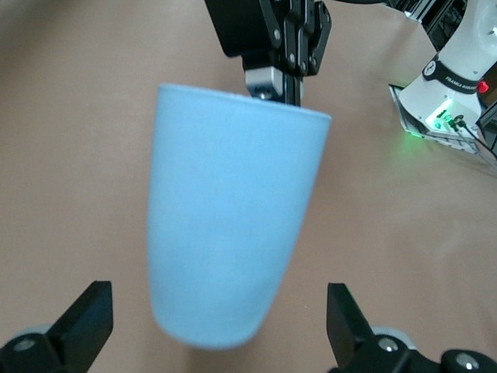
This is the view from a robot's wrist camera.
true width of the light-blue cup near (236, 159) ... 99 millimetres
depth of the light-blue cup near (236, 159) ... 202 millimetres
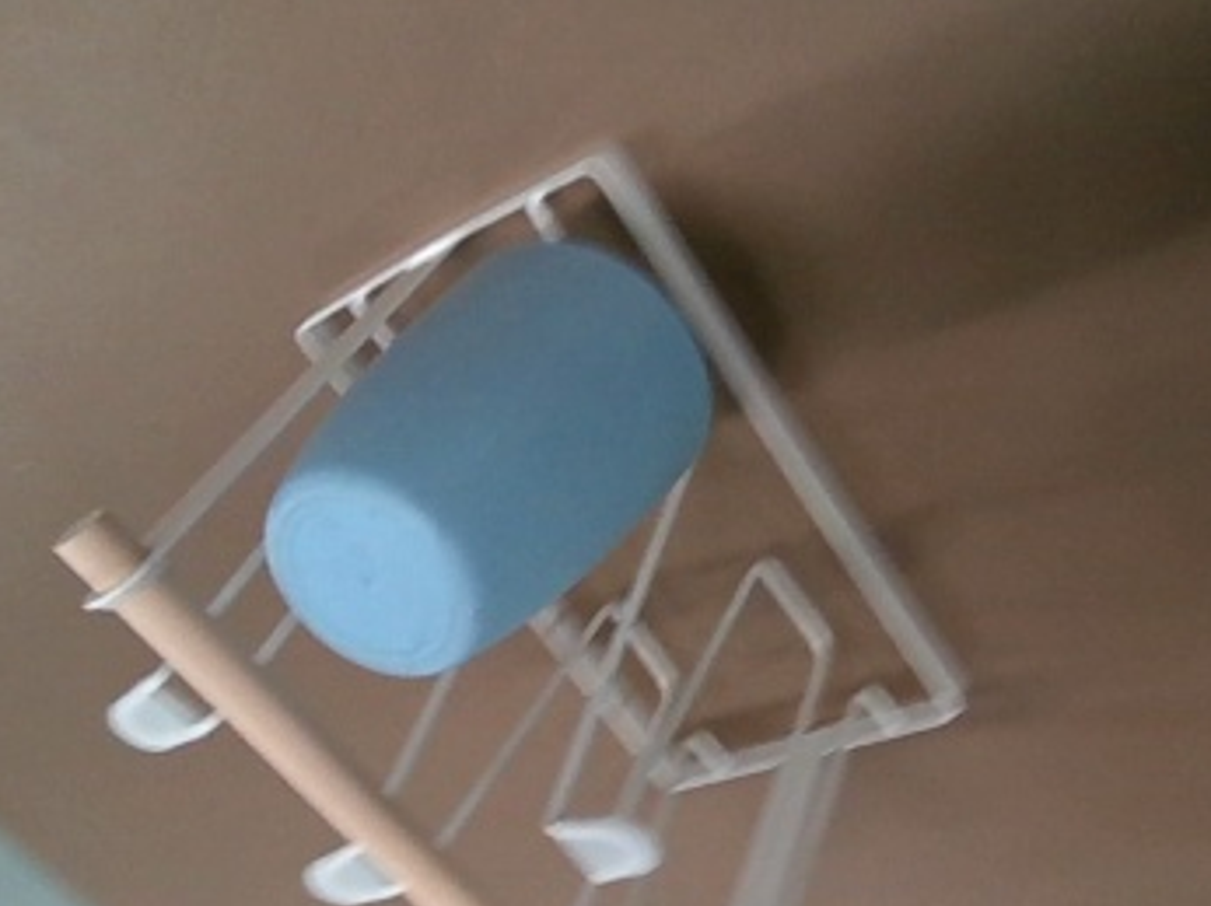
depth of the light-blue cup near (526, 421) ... 313 millimetres
